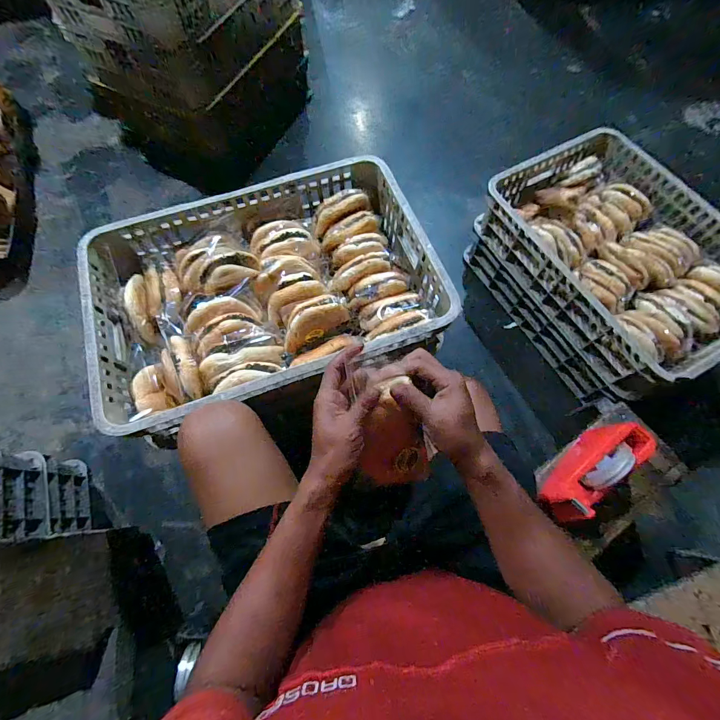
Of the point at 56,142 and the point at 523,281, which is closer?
the point at 523,281

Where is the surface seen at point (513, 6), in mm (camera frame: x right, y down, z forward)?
(675, -1548, 1573)

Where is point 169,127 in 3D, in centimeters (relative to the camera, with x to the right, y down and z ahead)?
(-57.2, -69.5, 107.5)

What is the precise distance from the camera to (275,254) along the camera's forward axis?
71.3cm

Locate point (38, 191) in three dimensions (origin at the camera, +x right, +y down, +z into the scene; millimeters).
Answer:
(-1090, -571, 1216)

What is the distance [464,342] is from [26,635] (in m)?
1.05

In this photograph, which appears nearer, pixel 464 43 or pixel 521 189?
pixel 521 189

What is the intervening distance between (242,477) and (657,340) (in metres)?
0.88

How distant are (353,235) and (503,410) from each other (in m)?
0.59

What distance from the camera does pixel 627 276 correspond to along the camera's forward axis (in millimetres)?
844

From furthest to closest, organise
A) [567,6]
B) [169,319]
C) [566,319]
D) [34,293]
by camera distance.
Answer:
[567,6] → [34,293] → [566,319] → [169,319]

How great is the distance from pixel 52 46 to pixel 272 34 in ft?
3.79

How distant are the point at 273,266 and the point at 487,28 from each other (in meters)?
1.68

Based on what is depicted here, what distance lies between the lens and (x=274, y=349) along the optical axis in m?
0.65

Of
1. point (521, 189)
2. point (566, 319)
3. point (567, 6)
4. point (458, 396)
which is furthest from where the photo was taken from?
point (567, 6)

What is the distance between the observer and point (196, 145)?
1.11 metres

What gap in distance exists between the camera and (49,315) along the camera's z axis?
1167 millimetres

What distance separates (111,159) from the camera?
125.9 centimetres

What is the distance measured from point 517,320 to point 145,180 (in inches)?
52.79

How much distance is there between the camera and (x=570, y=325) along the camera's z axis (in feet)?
2.78

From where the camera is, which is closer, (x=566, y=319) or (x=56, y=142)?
(x=566, y=319)

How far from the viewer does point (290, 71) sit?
4.093 feet

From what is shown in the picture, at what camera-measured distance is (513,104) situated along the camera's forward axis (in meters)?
1.55
